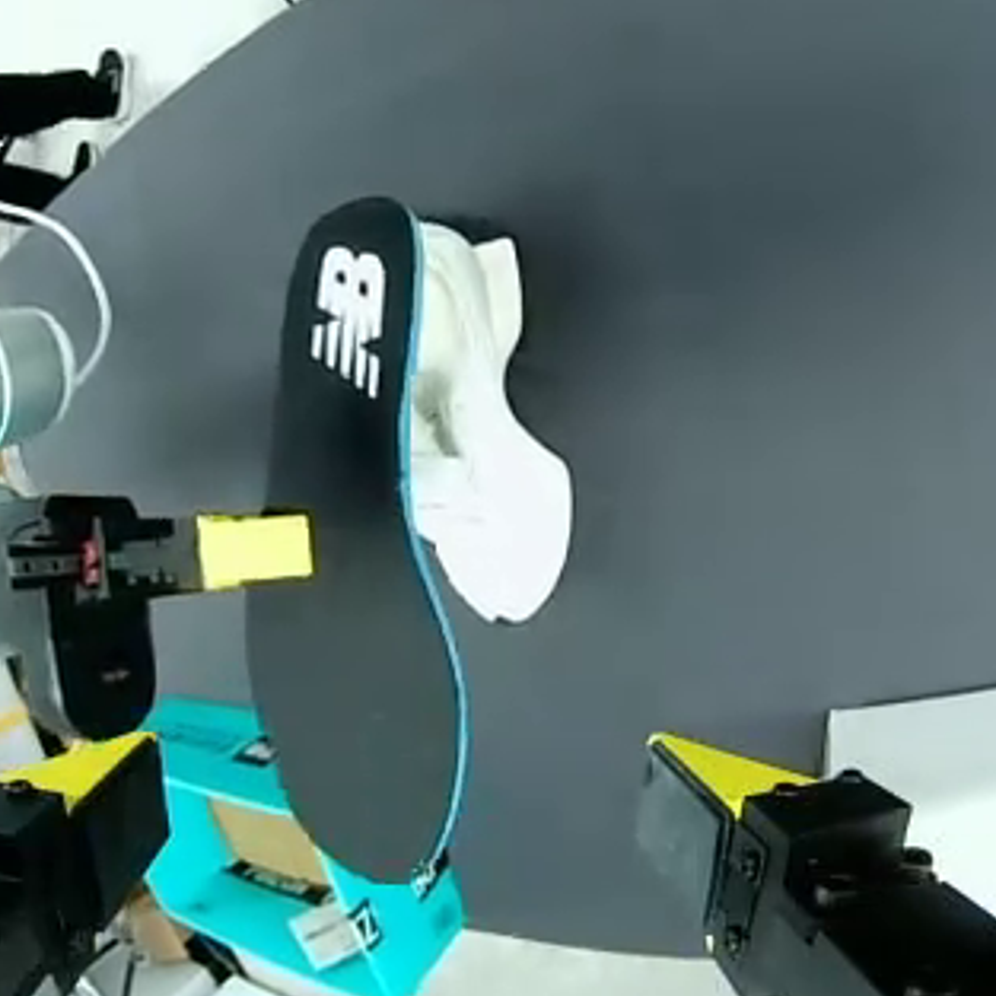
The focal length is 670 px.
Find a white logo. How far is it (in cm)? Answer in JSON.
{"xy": [351, 278], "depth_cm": 24.0}
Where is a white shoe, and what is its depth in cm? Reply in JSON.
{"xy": [491, 494], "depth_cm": 43.4}
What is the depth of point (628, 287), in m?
0.423
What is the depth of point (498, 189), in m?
0.449
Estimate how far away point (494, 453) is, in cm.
42.6
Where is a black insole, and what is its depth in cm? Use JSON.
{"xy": [351, 650], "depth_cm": 23.7}
